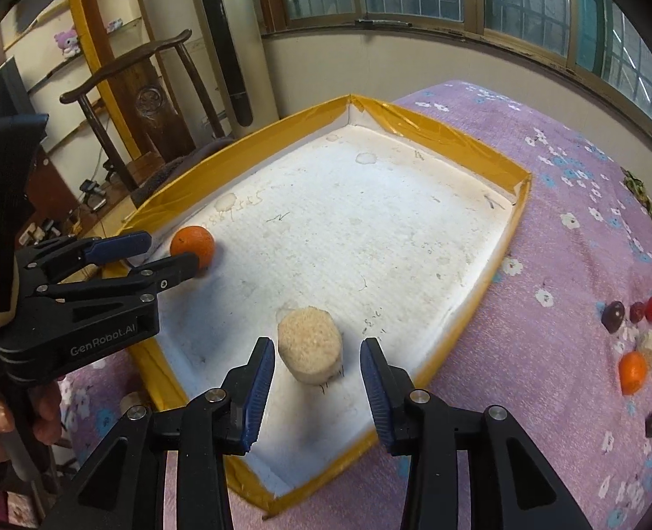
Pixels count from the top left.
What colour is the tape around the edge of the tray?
The tape is yellow.

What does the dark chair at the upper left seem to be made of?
Dark wood

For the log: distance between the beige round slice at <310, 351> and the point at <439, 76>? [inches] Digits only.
54.4

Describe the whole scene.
A shallow white tray with yellow-taped edges sits on a table covered with a flowered cloth, holding an orange fruit and a pale round chunk. Black gripper jaws reach in from the bottom, and another black gripper is at the left. Behind the table are a dark chair, shelves and a row of windows, and a few small fruit-like items lie on the cloth at the right.

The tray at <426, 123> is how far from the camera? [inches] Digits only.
9.6

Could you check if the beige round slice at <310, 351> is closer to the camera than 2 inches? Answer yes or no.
no

